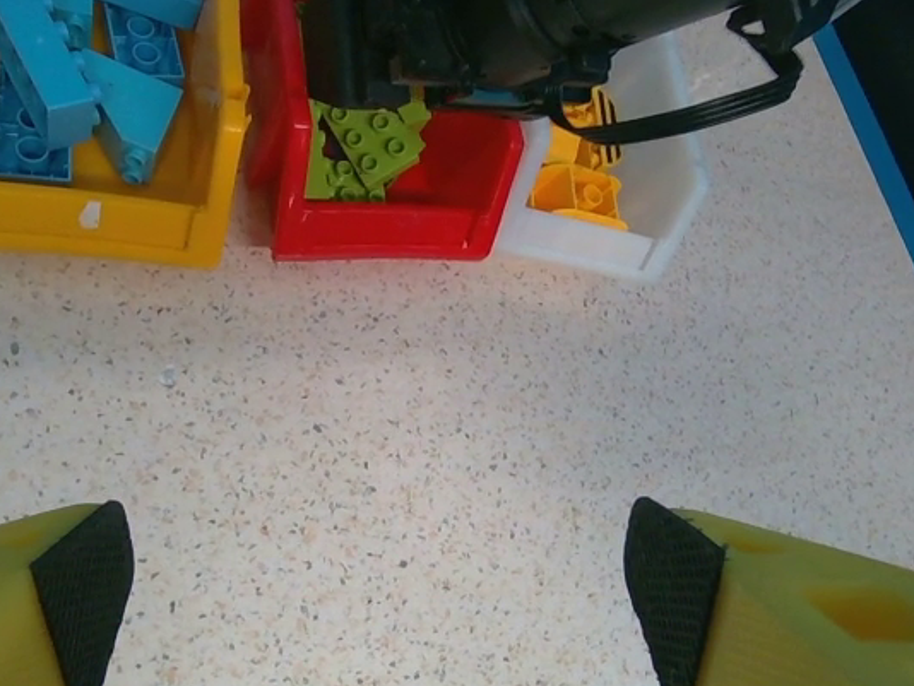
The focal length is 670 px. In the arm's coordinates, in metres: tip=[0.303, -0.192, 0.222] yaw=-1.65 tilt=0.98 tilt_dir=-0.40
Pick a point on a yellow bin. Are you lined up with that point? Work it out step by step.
Yellow bin: pixel (64, 221)
Going straight down, the gripper lands at: (162, 578)
Offset right in the image ≈ -0.063 m
Offset up in the image ≈ 0.130 m
Image right, in the arm's axes = (cos(yaw), sin(yaw)) = (cos(-1.65), sin(-1.65)) = (-0.079, -0.997)
Image up, in the arm's axes = (-sin(yaw), cos(yaw)) = (0.997, -0.079)
Move = offset right × image right + offset up × image up = -0.063 × (-0.079, -0.997) + 0.130 × (0.997, -0.079) = (0.135, 0.053) m
Goal = tip + move = (0.303, -0.192) + (0.135, 0.053) = (0.438, -0.139) m
Distance to move = √(0.135² + 0.053²) = 0.145 m
Lined up (within 0.02 m)? 0.145 ≥ 0.02, so no
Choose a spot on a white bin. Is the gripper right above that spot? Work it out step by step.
White bin: pixel (646, 212)
Going straight down, the gripper lands at: (162, 578)
Offset right in the image ≈ 0.253 m
Offset up in the image ≈ 0.211 m
Image right, in the arm's axes = (cos(yaw), sin(yaw)) = (cos(-1.65), sin(-1.65)) = (-0.079, -0.997)
Image up, in the arm's axes = (-sin(yaw), cos(yaw)) = (0.997, -0.079)
Move = offset right × image right + offset up × image up = 0.253 × (-0.079, -0.997) + 0.211 × (0.997, -0.079) = (0.190, -0.269) m
Goal = tip + move = (0.303, -0.192) + (0.190, -0.269) = (0.493, -0.461) m
Distance to move = √(0.190² + (-0.269)²) = 0.329 m
Lined up (within 0.02 m)? 0.329 ≥ 0.02, so no
